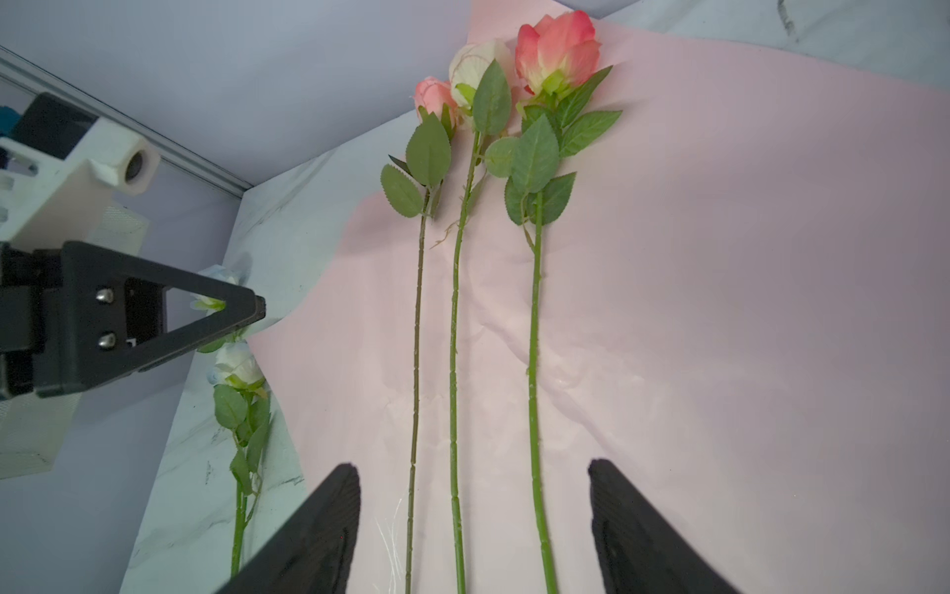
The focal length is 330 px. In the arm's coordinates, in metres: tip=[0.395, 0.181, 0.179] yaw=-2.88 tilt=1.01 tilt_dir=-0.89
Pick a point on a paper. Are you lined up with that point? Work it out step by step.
Paper: pixel (747, 295)
Where the gripper would land if lowered vertically: (599, 458)
Offset right in the image ≈ 0.100 m
Offset up in the image ≈ 0.084 m
Image right, in the arm's axes = (cos(yaw), sin(yaw)) = (cos(-2.88), sin(-2.88)) = (-0.966, -0.259)
Image up, in the arm's axes = (-sin(yaw), cos(yaw)) = (0.259, -0.966)
Move = offset right · image right + offset up · image up = 0.100 · (-0.966, -0.259) + 0.084 · (0.259, -0.966) = (-0.075, -0.107) m
Target = tip + move = (0.395, 0.181) + (-0.075, -0.107) = (0.320, 0.074) m
Length of the move = √((-0.075)² + (-0.107)²) = 0.131 m
Lined up (within 0.02 m)? 0.131 ≥ 0.02, so no
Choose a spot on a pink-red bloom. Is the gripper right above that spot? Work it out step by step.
Pink-red bloom: pixel (559, 48)
Where the gripper would land if lowered vertically: (599, 458)
Offset right in the image ≈ 0.029 m, ignoring height (the point only appears left of the landing spot because of the viewpoint)
Offset up in the image ≈ 0.275 m
Image right, in the arm's axes = (cos(yaw), sin(yaw)) = (cos(-2.88), sin(-2.88)) = (-0.966, -0.259)
Image up, in the arm's axes = (-sin(yaw), cos(yaw)) = (0.259, -0.966)
Move = offset right · image right + offset up · image up = 0.029 · (-0.966, -0.259) + 0.275 · (0.259, -0.966) = (0.043, -0.273) m
Target = tip + move = (0.395, 0.181) + (0.043, -0.273) = (0.438, -0.092) m
Length of the move = √(0.043² + (-0.273)²) = 0.276 m
Lined up (within 0.02 m)? 0.276 ≥ 0.02, so no
